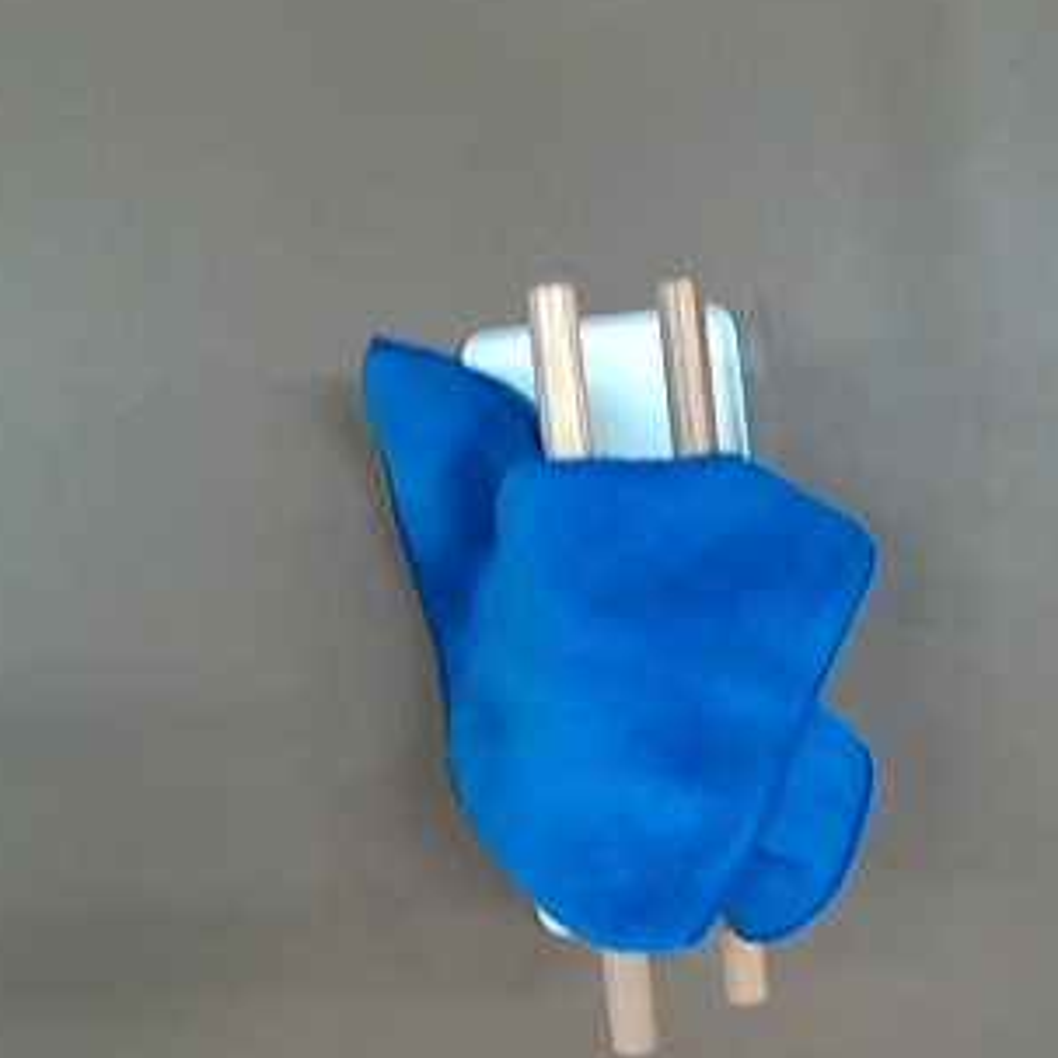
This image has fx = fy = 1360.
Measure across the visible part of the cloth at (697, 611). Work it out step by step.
Real span: about 15.7 cm
Edges: (438, 671), (867, 573)
Span in the image = sqrt((867 - 438)^2 + (671 - 573)^2) = 440 px
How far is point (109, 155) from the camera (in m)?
0.503
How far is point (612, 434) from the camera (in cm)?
52.6
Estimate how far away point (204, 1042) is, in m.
0.561
